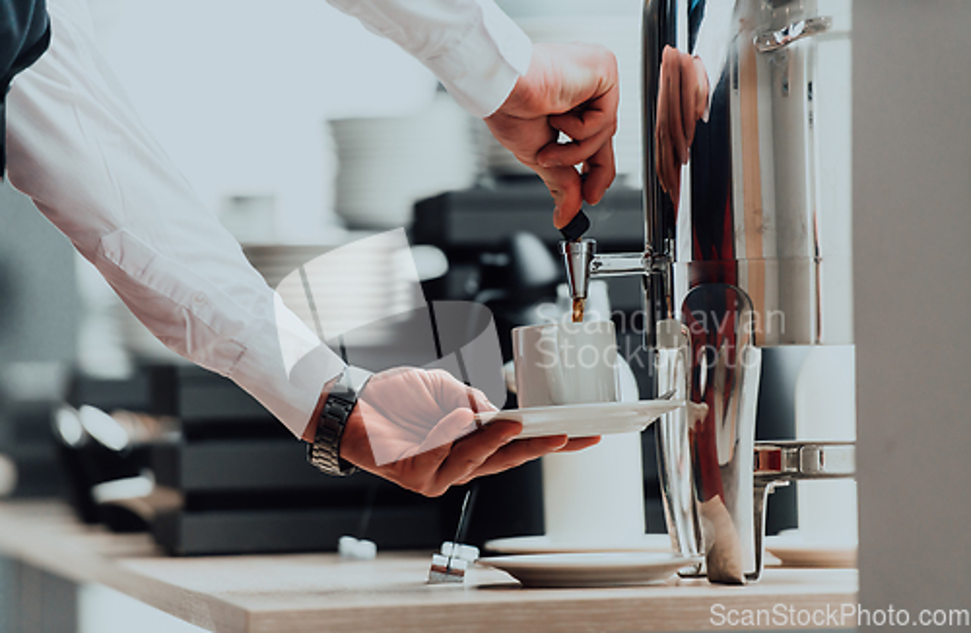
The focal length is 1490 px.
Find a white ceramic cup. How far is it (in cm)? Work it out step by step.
Position in the image: (566, 364)
Edge pixels: (515, 366), (616, 362)
Size in pixels = sqrt((616 - 515)^2 + (366 - 362)^2) = 101 px
Actual size: about 6.8 cm
Distance = focal length * actual size / size in pixels = 1490 * 6.8 / 101 = 100.3 cm
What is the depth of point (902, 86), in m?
0.676
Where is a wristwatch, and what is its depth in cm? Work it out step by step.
Position in the image: (336, 424)
Edge pixels: (323, 470), (352, 367)
Size in pixels = sqrt((352 - 323)^2 + (470 - 367)^2) = 107 px
Actual size: about 8.3 cm
Distance = focal length * actual size / size in pixels = 1490 * 8.3 / 107 = 115.6 cm
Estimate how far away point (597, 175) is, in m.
1.204
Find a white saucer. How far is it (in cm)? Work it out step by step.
Position in the image: (591, 567)
Edge pixels: (480, 564), (700, 560)
Size in pixels = sqrt((700 - 480)^2 + (564 - 560)^2) = 220 px
Actual size: about 14.1 cm
Distance = focal length * actual size / size in pixels = 1490 * 14.1 / 220 = 95.5 cm
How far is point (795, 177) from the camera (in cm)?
96.7
